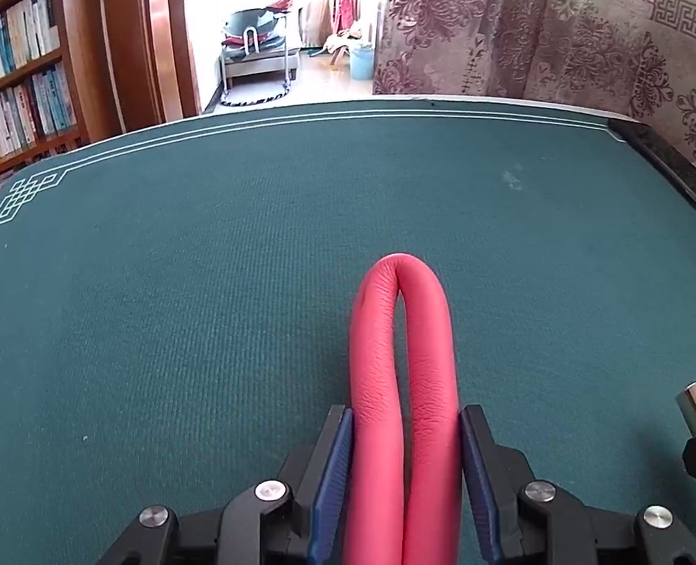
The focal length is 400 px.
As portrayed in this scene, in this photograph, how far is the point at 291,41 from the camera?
2.922 m

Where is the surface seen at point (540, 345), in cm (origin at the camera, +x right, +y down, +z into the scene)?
(9.0, 2.9, 16.9)

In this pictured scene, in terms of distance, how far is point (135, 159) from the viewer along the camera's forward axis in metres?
0.304

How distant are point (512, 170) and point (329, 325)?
19.8 centimetres

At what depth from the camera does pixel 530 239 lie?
0.222 metres

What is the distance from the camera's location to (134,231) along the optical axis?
0.770ft

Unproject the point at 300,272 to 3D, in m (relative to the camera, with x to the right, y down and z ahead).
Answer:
(-0.024, -0.005, 0.203)

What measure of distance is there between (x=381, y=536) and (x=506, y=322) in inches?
5.00

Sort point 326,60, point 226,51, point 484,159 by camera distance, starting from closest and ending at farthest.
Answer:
1. point 484,159
2. point 226,51
3. point 326,60

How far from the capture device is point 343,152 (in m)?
0.290

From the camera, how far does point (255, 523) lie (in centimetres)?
6.4

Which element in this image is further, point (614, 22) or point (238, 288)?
point (614, 22)

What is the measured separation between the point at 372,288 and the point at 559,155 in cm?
26.6

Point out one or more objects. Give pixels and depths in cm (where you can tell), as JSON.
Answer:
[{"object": "teal table mat", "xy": [174, 312], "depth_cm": 18.8}, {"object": "pink foam roller", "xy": [402, 414]}]

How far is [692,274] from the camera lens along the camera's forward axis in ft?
0.661

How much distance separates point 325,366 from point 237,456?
2.08 inches

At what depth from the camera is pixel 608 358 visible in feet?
0.528

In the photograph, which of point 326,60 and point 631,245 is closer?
point 631,245
